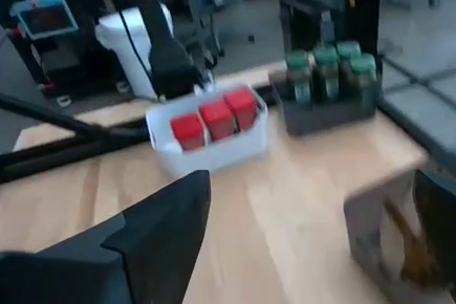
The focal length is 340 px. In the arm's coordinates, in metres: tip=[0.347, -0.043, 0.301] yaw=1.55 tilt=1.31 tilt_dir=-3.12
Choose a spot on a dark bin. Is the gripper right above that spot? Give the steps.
Dark bin: pixel (382, 229)
Spot straight below the gripper: below the image
Error right in the image: about 0.061 m
Error up in the image: about 0.149 m
Image right, in the arm's axes = (cos(yaw), sin(yaw)) = (cos(1.55), sin(1.55)) = (0.021, 1.000)
Image up, in the arm's axes = (-sin(yaw), cos(yaw)) = (-1.000, 0.021)
Move = error right * image right + error up * image up = 0.061 * (0.021, 1.000) + 0.149 * (-1.000, 0.021) = (-0.148, 0.064) m
Target = tip + move = (0.347, -0.043) + (-0.148, 0.064) = (0.199, 0.021) m
Distance to move = sqrt((-0.148)^2 + 0.064^2) = 0.161 m
Lined up (within 0.02 m)? 0.161 >= 0.02, so no
